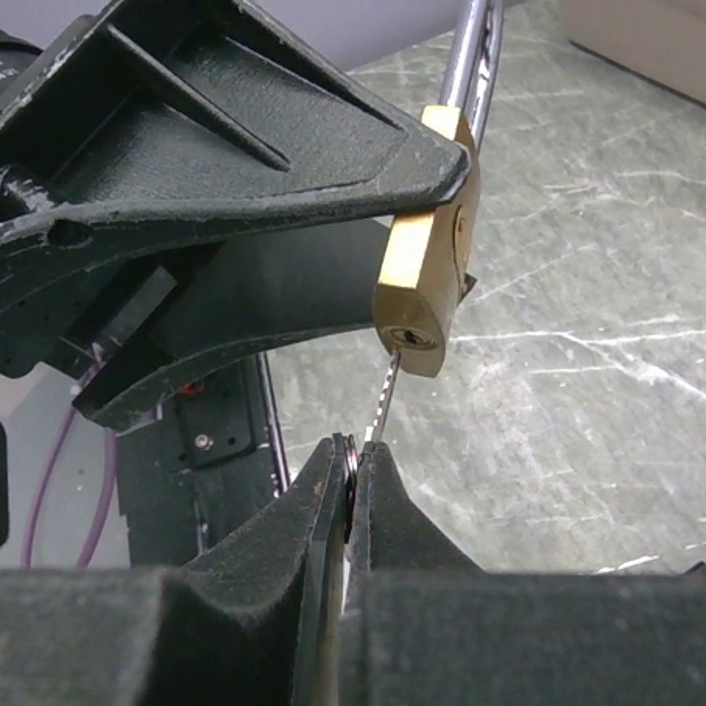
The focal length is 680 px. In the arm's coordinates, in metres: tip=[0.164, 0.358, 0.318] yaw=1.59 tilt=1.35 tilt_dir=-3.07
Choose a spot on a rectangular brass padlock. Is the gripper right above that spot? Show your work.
Rectangular brass padlock: at (426, 257)
Spot straight below the gripper: (501, 623)
Error right in the image ≈ 0.023 m (as if seen from straight overhead; perspective puts the point's pixel left of the landing spot)
Error up in the image ≈ 0.032 m
Image right, in the arm's axes = (cos(yaw), sin(yaw)) = (cos(1.59), sin(1.59)) = (-0.019, 1.000)
Image up, in the arm's axes = (-sin(yaw), cos(yaw)) = (-1.000, -0.019)
Move = error right · image right + error up · image up = 0.023 · (-0.019, 1.000) + 0.032 · (-1.000, -0.019) = (-0.032, 0.022) m
Goal = tip + move = (0.164, 0.358) + (-0.032, 0.022) = (0.132, 0.380) m
Distance to move = √((-0.032)² + 0.022²) = 0.039 m
Lined up (within 0.02 m)? 0.039 ≥ 0.02, so no
